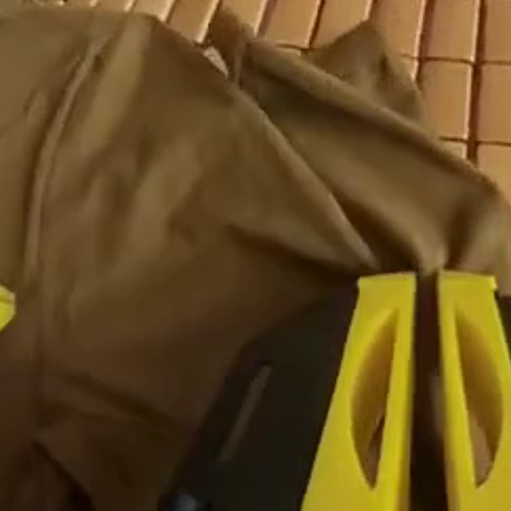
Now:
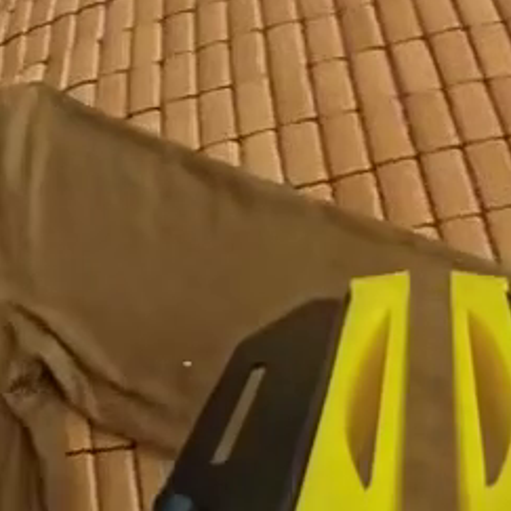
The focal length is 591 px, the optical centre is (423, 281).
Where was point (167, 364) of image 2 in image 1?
out of view
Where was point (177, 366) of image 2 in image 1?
out of view
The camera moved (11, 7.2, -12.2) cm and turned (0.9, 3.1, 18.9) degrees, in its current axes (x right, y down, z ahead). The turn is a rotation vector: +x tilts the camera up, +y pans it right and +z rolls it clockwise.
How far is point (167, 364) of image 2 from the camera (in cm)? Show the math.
Same point in image 1: out of view, so can't triangulate
Estimated depth ≈ 28.9 cm
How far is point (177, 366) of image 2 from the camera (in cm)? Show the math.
Same point in image 1: out of view, so can't triangulate
Estimated depth ≈ 28.8 cm
